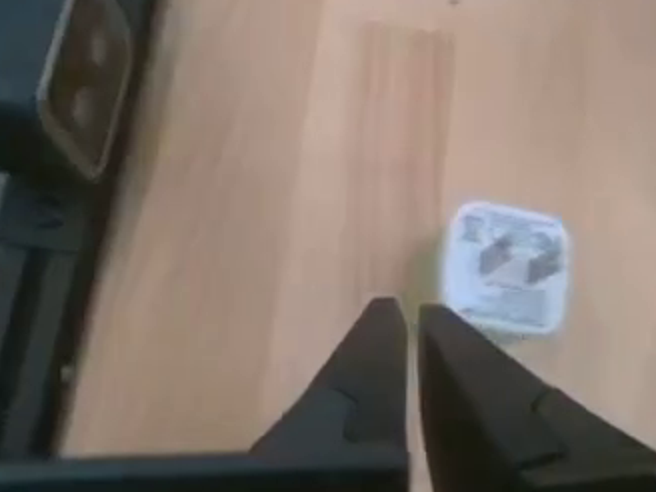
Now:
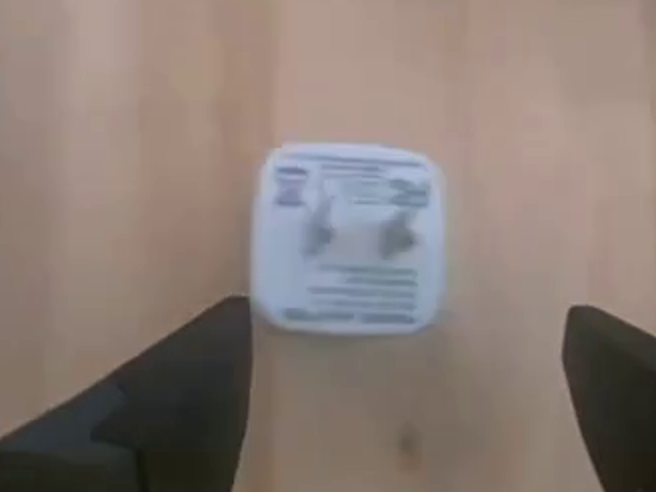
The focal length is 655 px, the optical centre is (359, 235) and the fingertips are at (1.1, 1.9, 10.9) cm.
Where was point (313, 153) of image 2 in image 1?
[488, 209]
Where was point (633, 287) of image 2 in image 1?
out of view
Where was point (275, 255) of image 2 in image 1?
[458, 271]
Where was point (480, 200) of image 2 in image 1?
[591, 257]
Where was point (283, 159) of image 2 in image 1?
[468, 210]
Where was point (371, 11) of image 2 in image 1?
[512, 121]
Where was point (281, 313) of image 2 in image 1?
[461, 309]
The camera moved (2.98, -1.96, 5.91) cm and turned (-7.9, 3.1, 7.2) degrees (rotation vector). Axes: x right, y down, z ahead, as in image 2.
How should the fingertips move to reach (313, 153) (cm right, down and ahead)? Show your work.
In image 1: (488, 209)
Lens distortion: small
Corrected for the turn = (488, 209) rotated by (7.9, -3.1, -7.2) degrees = (443, 104)
Disparity in x = 443 - 313 = 130 px
Pixels from centre = 443 - 359 = 84 px
Depth = (focal length * move right - pixels from centre * move ahead) / disparity = (655 * 2.98 - 84 * 5.91) / 130 = (1951.9 - 496.44) / 130 = 1455.46 / 130 = 11.2 cm
Right of the camera = (x - centre x) * depth / focal length = (313 - 359) * 11.2 / 655 = -0.8 cm
Down from the camera = (y - centre y) * depth / focal length = (153 - 235) * 11.2 / 655 = -1.4 cm
Offset = (right, down, depth) - fingertips = (-0.8, -1.4, 11.2) - (1.1, 1.9, 10.9) = (-1.9, -3.3, 0.3) cm
If I closed now, would that point be between the fingertips? no
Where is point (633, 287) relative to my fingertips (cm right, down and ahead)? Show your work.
In image 1: out of view, so can't triangulate
Estimated depth: about 15.5 cm
Right of the camera = (x - centre x) * depth / focal length = (633 - 359) * 15.5 / 655 = 6.5 cm
Down from the camera = (y - centre y) * depth / focal length = (287 - 235) * 15.5 / 655 = 1.2 cm
Offset = (right, down, depth) - fingertips = (6.5, 1.2, 15.5) - (1.1, 1.9, 10.9) = (5.4, -0.7, 4.6) cm
If I closed now, would that point be between the fingertips? no
